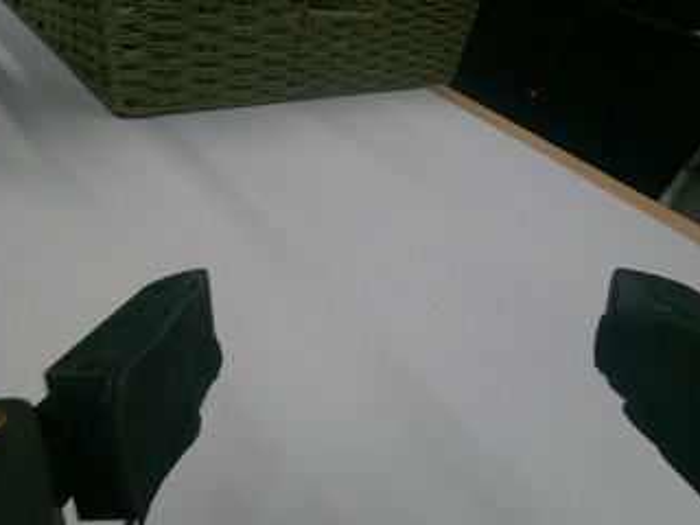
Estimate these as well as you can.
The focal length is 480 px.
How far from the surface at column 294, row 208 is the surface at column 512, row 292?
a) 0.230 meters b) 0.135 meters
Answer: b)
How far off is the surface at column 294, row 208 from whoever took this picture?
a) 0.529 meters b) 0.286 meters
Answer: b)
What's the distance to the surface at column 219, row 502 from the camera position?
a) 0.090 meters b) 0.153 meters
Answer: b)
